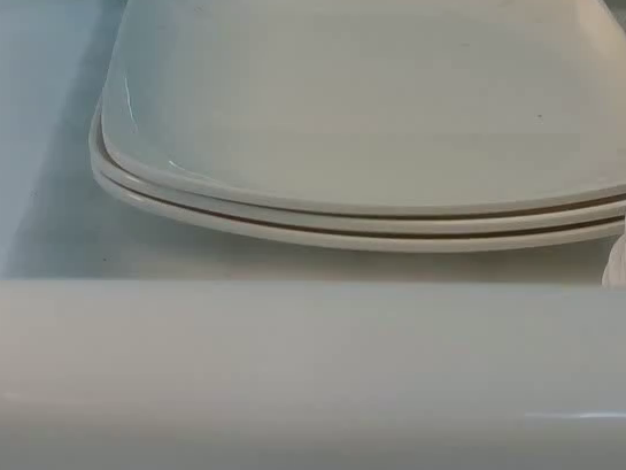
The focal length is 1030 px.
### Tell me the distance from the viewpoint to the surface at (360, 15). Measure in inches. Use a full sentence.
The depth of the surface at (360, 15) is 20.3 in.

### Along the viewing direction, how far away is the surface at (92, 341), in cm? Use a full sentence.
From where the picture was taken, the surface at (92, 341) is about 13.0 cm away.

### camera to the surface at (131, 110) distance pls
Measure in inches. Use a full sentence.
From where the picture was taken, the surface at (131, 110) is about 16.1 in away.

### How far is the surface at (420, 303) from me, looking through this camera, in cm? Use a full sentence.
The range from the camera to the surface at (420, 303) is 13.2 cm.

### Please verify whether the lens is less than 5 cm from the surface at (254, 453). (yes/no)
no

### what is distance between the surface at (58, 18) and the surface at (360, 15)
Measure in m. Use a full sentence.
Measured point to point, the surface at (58, 18) and the surface at (360, 15) are 0.145 m apart.

